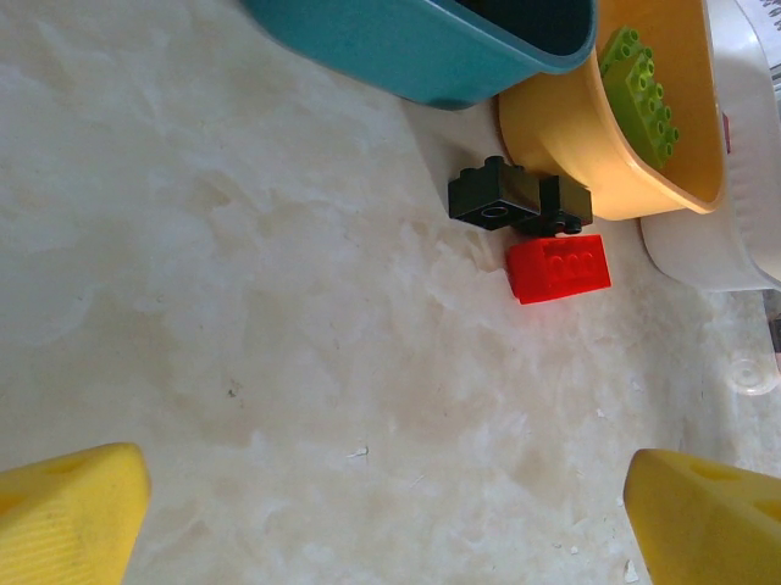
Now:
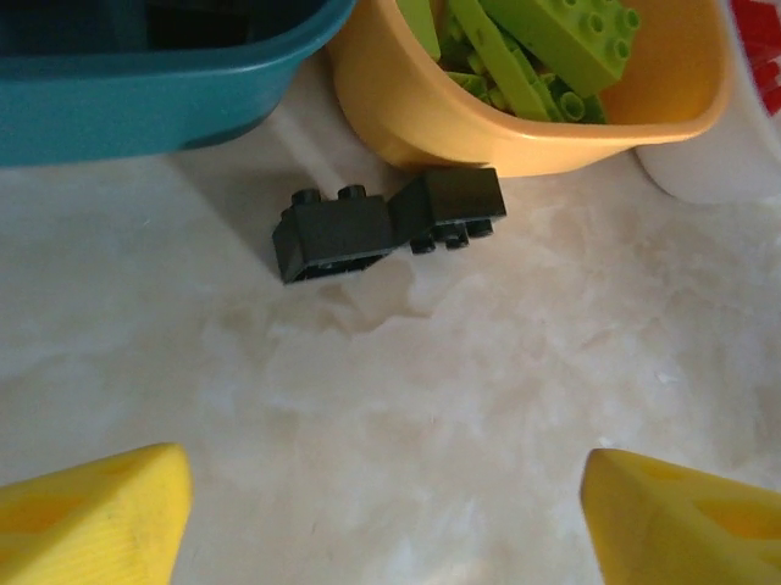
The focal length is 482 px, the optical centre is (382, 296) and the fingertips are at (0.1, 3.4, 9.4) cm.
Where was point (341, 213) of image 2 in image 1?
[518, 178]
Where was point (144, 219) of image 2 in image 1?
[384, 138]
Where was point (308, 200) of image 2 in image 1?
[500, 162]
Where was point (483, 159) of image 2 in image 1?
[589, 183]
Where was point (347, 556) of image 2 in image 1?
[454, 418]
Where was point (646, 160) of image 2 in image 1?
[646, 235]
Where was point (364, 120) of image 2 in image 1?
[520, 131]
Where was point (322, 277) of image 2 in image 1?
[470, 223]
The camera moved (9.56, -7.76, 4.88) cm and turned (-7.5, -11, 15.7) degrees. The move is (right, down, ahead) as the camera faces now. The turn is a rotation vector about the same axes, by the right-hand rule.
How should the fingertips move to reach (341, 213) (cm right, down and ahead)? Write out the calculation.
Same point in image 1: (518, 178)
Lens distortion: small
With the camera's turn undone = (518, 178) rotated by (7.5, 11, -15.7) degrees = (581, 47)
Shift in x = 581 - 341 = 240 px
Pixels from centre = 581 - 382 = 199 px
Depth = (focal length * move right - pixels from centre * move ahead) / shift = (482 * 9.56 - 199 * 4.88) / 240 = (4607.92 - 971.12) / 240 = 3636.8 / 240 = 15.2 cm
Right of the camera = (x - centre x) * depth / focal length = (341 - 382) * 15.2 / 482 = -1.3 cm
Down from the camera = (y - centre y) * depth / focal length = (213 - 296) * 15.2 / 482 = -2.6 cm
Offset = (right, down, depth) - fingertips = (-1.3, -2.6, 15.2) - (0.1, 3.4, 9.4) = (-1.4, -6.0, 5.8) cm
Between the fingers? no
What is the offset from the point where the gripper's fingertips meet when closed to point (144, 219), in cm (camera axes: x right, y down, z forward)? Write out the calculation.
Same point in image 1: (384, 138)
Lens distortion: small
With the camera's turn undone = (384, 138) rotated by (7.5, 11, -15.7) degrees = (424, 56)
Shift in x = 424 - 144 = 280 px
Pixels from centre = 424 - 382 = 42 px
Depth = (focal length * move right - pixels from centre * move ahead) / shift = (482 * 9.56 - 42 * 4.88) / 280 = (4607.92 - 204.96) / 280 = 4402.96 / 280 = 15.7 cm
Right of the camera = (x - centre x) * depth / focal length = (144 - 382) * 15.7 / 482 = -7.8 cm
Down from the camera = (y - centre y) * depth / focal length = (219 - 296) * 15.7 / 482 = -2.5 cm
Offset = (right, down, depth) - fingertips = (-7.8, -2.5, 15.7) - (0.1, 3.4, 9.4) = (-7.9, -5.9, 6.3) cm
Between the fingers? no
